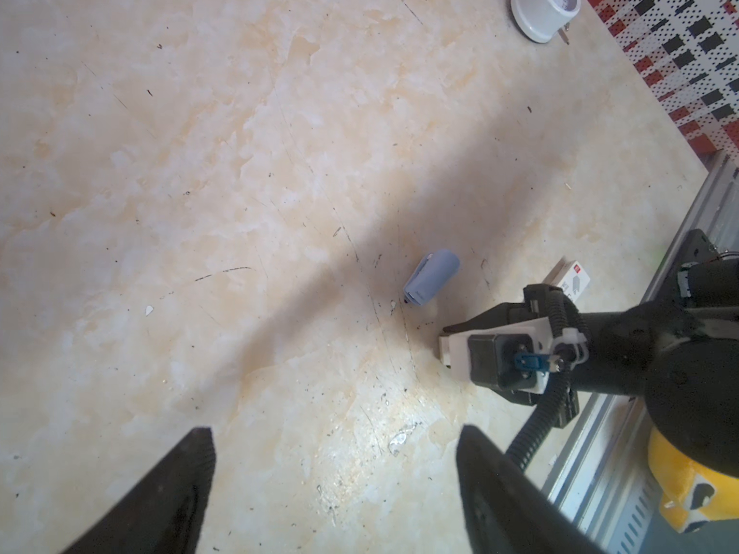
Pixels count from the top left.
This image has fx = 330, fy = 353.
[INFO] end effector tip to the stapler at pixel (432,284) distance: 9.7 in.
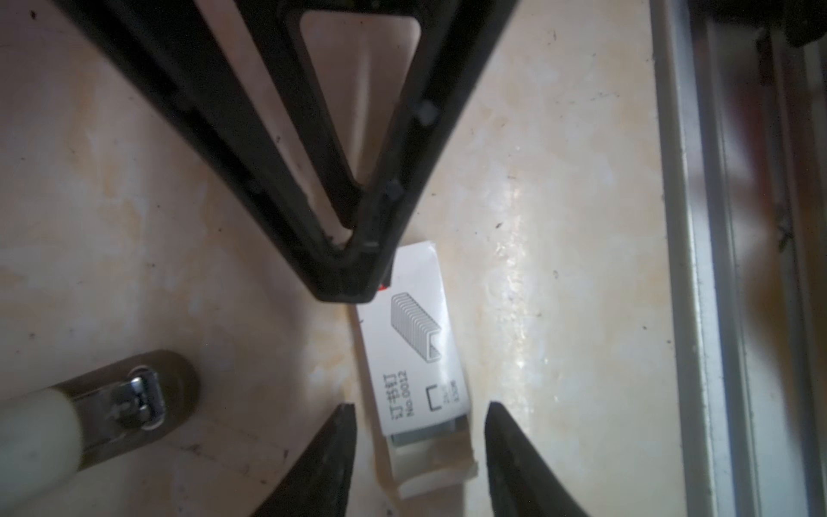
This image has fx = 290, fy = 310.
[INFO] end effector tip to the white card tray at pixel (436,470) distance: 0.6 in.
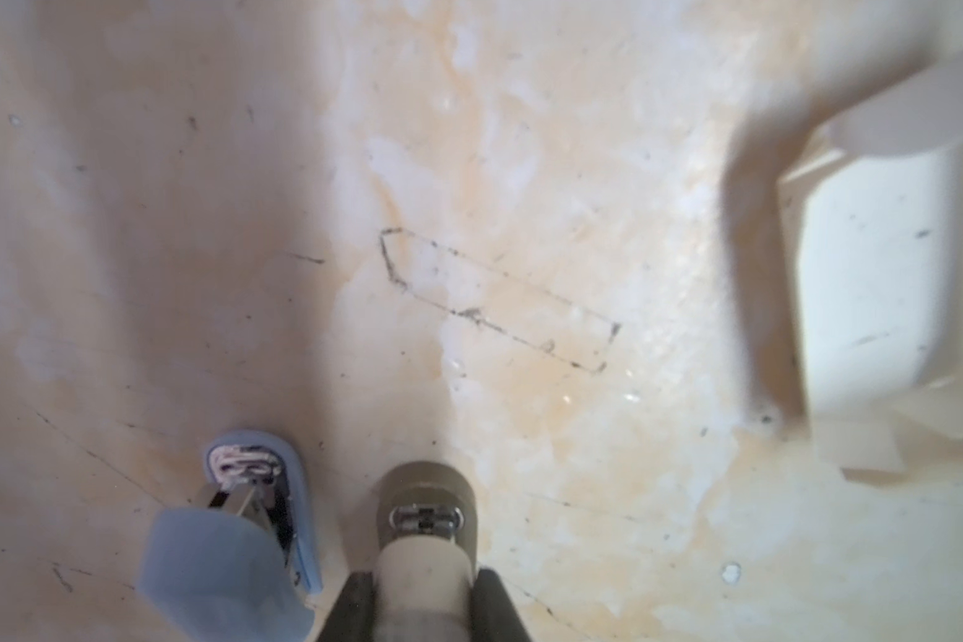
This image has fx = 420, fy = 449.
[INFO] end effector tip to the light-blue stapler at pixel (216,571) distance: 1.7 in.
